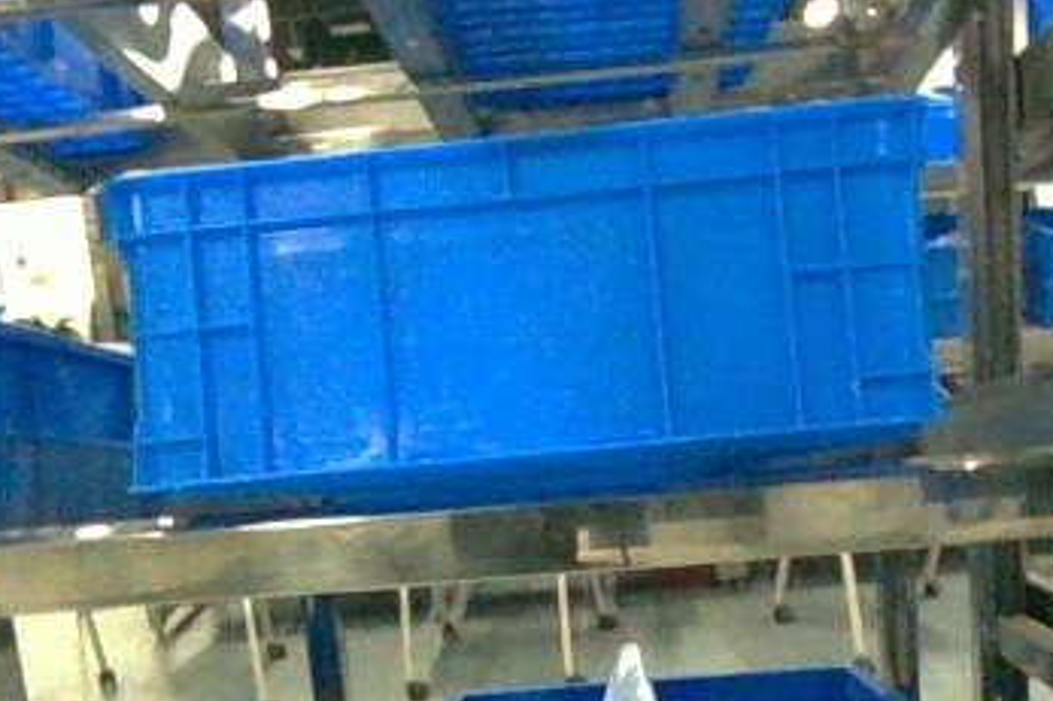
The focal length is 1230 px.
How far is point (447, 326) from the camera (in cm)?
61.5
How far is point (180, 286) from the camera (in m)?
0.622
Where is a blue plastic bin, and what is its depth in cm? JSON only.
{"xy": [611, 308], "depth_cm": 61.1}
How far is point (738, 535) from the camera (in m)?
0.606
